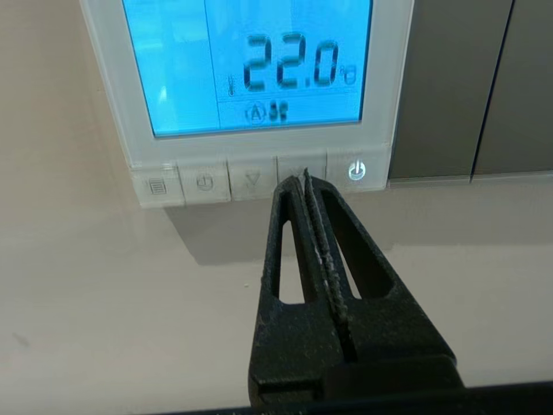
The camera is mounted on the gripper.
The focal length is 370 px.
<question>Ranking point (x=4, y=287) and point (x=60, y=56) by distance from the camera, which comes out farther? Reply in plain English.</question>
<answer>That would be point (x=4, y=287).</answer>
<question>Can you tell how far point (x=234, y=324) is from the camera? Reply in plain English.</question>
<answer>It's 18.4 cm away.</answer>
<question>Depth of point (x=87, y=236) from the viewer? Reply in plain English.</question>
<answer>It's 15.0 cm away.</answer>
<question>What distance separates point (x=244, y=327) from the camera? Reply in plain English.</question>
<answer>18.5 cm.</answer>
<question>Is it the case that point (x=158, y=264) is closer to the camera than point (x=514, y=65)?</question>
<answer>no</answer>
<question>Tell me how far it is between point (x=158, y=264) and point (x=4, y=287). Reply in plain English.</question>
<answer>Roughly 7.3 cm.</answer>
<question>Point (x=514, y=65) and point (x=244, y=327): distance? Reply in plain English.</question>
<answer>About 15.2 cm apart.</answer>
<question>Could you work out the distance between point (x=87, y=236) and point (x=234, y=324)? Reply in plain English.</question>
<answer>Around 8.1 cm.</answer>
